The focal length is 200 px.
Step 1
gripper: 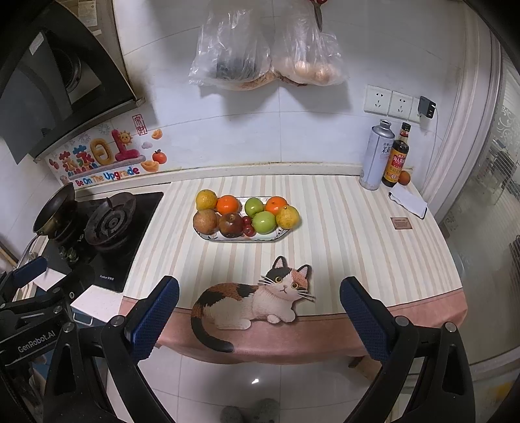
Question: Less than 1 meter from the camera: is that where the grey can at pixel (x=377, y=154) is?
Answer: yes

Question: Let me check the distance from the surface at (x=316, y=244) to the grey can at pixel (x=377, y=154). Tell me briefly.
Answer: About 0.34 meters apart.

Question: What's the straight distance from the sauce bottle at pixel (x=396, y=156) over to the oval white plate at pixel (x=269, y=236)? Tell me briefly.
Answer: Approximately 0.50 meters.

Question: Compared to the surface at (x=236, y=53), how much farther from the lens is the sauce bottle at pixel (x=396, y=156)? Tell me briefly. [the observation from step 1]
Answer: 0.21 meters more distance.

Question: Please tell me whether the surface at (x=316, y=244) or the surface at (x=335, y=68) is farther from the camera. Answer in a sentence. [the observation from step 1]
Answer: The surface at (x=316, y=244) is the more distant one.

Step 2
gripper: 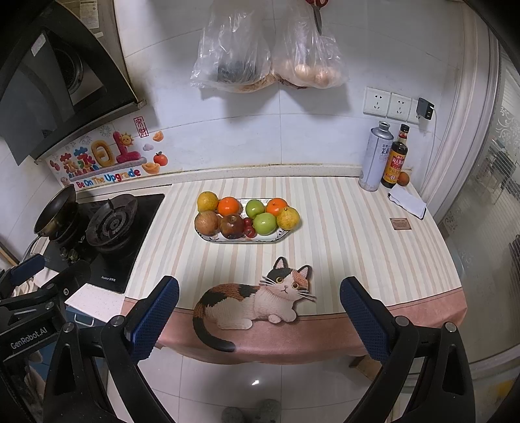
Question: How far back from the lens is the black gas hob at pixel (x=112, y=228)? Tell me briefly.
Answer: Roughly 0.59 meters.

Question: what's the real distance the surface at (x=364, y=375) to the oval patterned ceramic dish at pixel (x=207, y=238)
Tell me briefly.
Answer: Approximately 1.16 meters.

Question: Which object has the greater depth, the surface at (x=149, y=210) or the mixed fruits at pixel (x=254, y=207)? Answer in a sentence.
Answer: That would be the surface at (x=149, y=210).

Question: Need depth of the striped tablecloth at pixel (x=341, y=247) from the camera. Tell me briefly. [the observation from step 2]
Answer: Around 0.50 meters.

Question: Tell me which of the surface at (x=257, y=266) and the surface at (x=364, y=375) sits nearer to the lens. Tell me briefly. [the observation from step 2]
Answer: The surface at (x=257, y=266), by the look of it.

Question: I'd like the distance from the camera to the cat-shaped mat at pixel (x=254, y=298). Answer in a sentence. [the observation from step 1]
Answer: The depth is 0.43 meters.

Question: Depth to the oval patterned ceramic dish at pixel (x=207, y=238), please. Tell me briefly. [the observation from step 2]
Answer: 0.53 meters from the camera.

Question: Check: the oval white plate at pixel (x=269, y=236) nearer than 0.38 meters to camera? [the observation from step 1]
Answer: no

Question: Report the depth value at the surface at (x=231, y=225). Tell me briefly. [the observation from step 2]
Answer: About 0.50 meters from the camera.

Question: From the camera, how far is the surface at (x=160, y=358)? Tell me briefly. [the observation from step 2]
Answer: About 0.92 meters.

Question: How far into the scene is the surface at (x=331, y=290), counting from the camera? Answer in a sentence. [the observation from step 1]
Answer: Its depth is about 0.42 meters.

